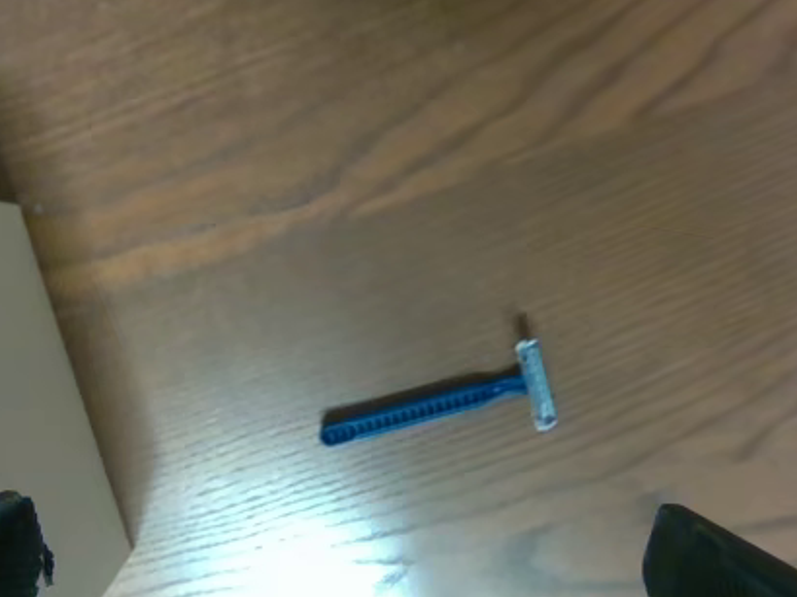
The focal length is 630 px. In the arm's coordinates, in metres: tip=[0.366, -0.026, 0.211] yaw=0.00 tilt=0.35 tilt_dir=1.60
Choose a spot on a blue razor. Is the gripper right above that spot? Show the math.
Blue razor: at (372, 422)
Going straight down, the gripper lands at: (341, 358)
Error right in the image ≈ 0.016 m
Error up in the image ≈ -0.031 m
Image right, in the arm's axes = (cos(yaw), sin(yaw)) = (cos(0.00), sin(0.00)) = (1.000, 0.000)
Image up, in the arm's axes = (-sin(yaw), cos(yaw)) = (0.000, 1.000)
Move = error right × image right + error up × image up = 0.016 × (1.000, 0.000) + (-0.031) × (0.000, 1.000) = (0.016, -0.031) m
New position = tip + move = (0.366, -0.026) + (0.016, -0.031) = (0.382, -0.057) m
Length of the move = √(0.016² + (-0.031)²) = 0.035 m
Lined up (within 0.02 m)? 0.035 ≥ 0.02, so no
